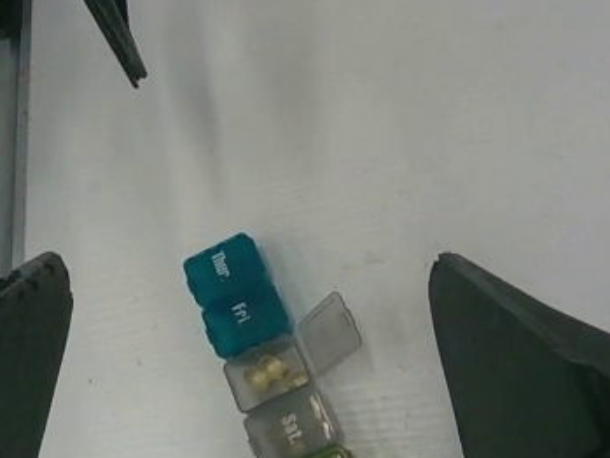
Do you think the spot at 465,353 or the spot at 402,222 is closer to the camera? That's the spot at 465,353.
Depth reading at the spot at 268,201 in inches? Roughly 15.2 inches.
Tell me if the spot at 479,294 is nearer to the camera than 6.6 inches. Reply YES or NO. YES
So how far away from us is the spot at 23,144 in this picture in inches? 17.0 inches from the camera.
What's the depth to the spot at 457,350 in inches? I'd say 5.4 inches.
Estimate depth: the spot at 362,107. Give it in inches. It's 15.7 inches away.
